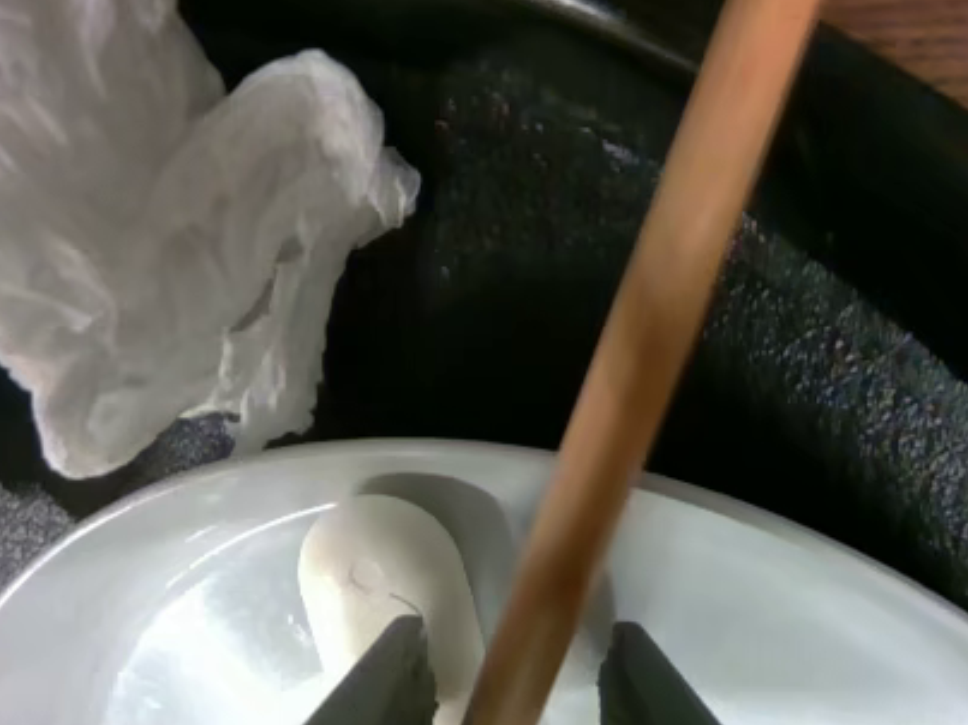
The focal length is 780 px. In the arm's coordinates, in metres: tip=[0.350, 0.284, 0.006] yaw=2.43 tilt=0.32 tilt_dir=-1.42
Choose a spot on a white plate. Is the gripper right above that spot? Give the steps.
White plate: pixel (135, 685)
Going straight down, the gripper lands at: (502, 657)
Gap right in the image: about -0.063 m
Gap up in the image: about -0.021 m
Image right, in the arm's axes = (cos(yaw), sin(yaw)) = (cos(2.43), sin(2.43)) = (-0.757, 0.653)
Image up, in the arm's axes = (-sin(yaw), cos(yaw)) = (-0.653, -0.757)
Move = gap right * image right + gap up * image up = -0.063 * (-0.757, 0.653) + (-0.021) * (-0.653, -0.757) = (0.061, -0.025) m
Goal = tip + move = (0.350, 0.284) + (0.061, -0.025) = (0.411, 0.259) m
Distance to move = sqrt(0.061^2 + (-0.025)^2) = 0.066 m
Lined up (within 0.02 m)? 0.066 >= 0.02, so no
